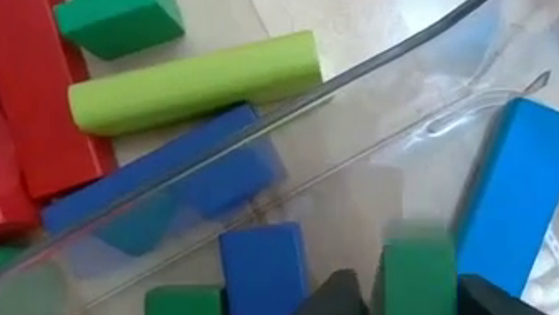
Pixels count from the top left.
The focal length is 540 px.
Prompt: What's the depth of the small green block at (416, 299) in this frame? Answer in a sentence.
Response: The depth is 9.8 centimetres.

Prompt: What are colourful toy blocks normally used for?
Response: They are normally used for stacking and building things in play.

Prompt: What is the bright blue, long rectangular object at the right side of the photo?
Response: It is a blue block.

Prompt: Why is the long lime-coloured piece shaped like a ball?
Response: It isn't a ball; it is a long, straight bar.

